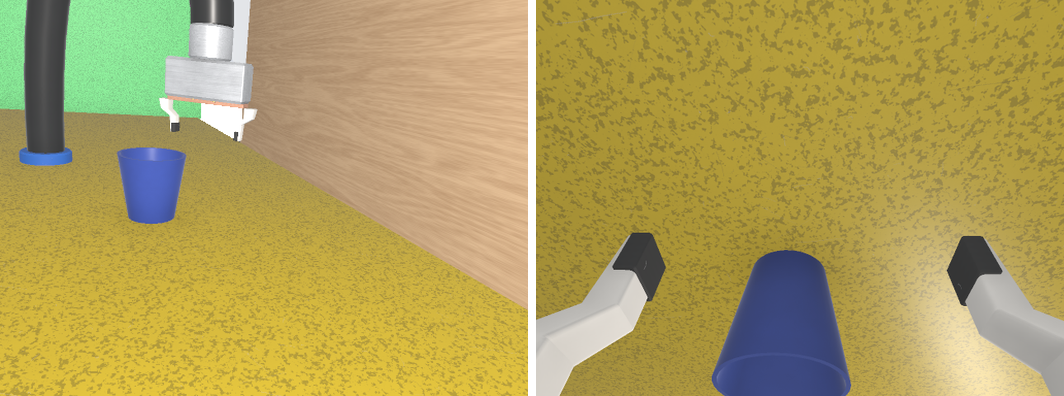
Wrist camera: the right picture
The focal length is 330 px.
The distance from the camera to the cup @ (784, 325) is 0.190 m.
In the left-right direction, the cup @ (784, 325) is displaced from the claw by 0.012 m to the left.
